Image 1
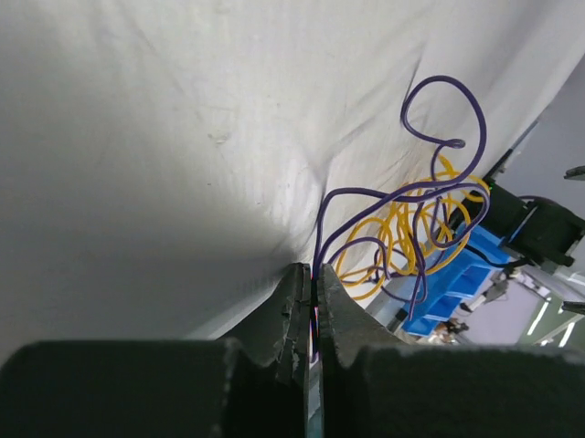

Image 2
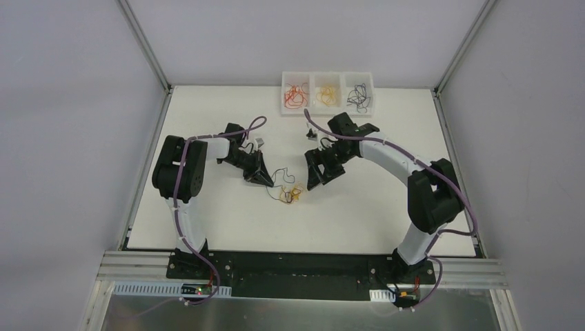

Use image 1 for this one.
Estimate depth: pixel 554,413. 2.6cm or so.
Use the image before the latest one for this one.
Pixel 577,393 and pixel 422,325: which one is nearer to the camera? Pixel 577,393.
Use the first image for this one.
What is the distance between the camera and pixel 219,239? It's roughly 9.6cm from the lens.
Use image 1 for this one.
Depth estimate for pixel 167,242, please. It's roughly 8.0cm from the lens.
